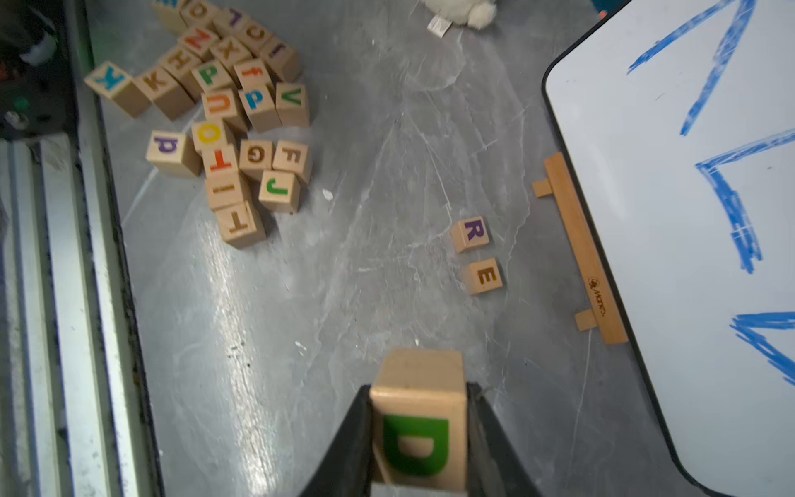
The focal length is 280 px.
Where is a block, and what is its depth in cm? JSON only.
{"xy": [112, 83], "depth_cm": 27.4}
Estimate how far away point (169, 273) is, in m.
0.27
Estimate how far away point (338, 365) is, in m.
0.27
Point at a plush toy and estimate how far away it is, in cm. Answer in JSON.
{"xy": [459, 16], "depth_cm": 37.3}
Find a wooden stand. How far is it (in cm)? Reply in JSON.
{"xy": [603, 316], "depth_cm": 27.8}
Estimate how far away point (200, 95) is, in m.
0.31
